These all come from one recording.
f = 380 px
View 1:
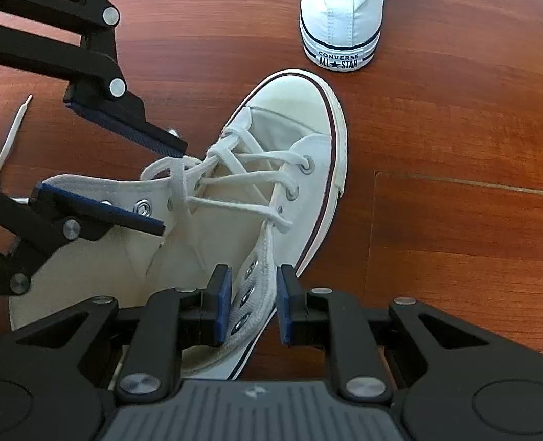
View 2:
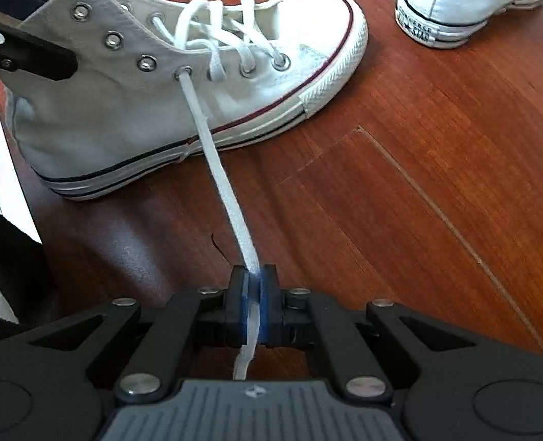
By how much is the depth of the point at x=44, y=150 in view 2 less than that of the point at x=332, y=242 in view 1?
2.2 inches
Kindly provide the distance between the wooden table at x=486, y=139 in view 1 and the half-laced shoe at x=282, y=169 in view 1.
7.4 inches
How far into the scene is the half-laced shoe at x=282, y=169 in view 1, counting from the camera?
7.7 inches
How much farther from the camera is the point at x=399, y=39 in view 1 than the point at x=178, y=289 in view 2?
3.7 inches
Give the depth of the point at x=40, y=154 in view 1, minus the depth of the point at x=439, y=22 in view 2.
2.9 inches
